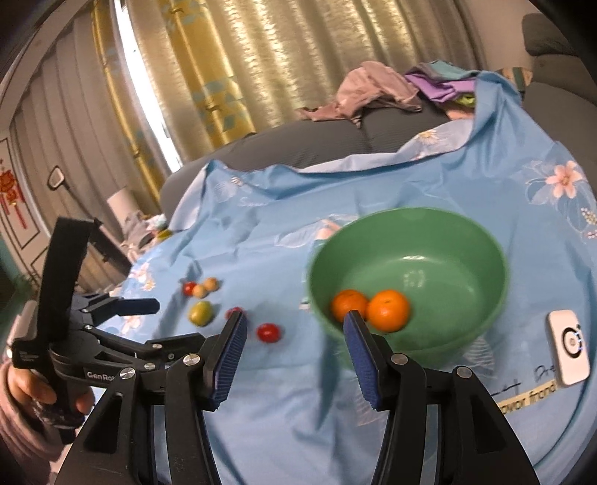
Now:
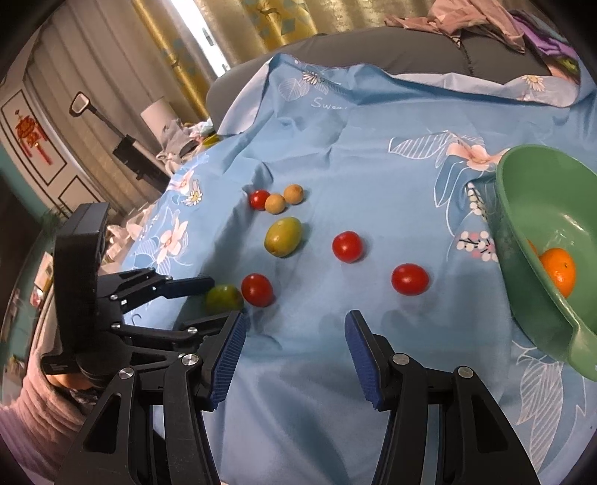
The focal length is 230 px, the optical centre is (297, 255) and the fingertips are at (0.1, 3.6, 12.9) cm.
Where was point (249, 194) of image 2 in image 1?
[184, 284]
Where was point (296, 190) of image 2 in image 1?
[212, 281]
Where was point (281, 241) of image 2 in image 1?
[197, 316]
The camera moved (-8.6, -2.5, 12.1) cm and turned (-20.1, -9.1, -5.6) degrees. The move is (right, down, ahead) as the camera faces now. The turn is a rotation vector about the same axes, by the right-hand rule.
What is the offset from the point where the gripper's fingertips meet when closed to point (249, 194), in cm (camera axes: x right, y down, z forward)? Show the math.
In image 1: (184, 284)
Lens distortion: too large to triangulate
Depth by eye ~ 30.7 cm
Right of the camera ~ -6.6 cm
Down from the camera ~ -8.6 cm
Offset = (right, down, depth) - fingertips = (-6.6, -8.6, 30.7) - (0.1, 3.6, 12.9) = (-6.7, -12.2, 17.8) cm
Between the fingers? no
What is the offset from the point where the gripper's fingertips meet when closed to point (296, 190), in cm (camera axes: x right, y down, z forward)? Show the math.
In image 1: (212, 281)
Lens distortion: too large to triangulate
Depth by eye ~ 28.3 cm
Right of the camera ~ -0.1 cm
Down from the camera ~ -8.2 cm
Offset = (right, down, depth) - fingertips = (-0.1, -8.2, 28.3) - (0.1, 3.6, 12.9) = (-0.2, -11.8, 15.4) cm
Between the fingers? no
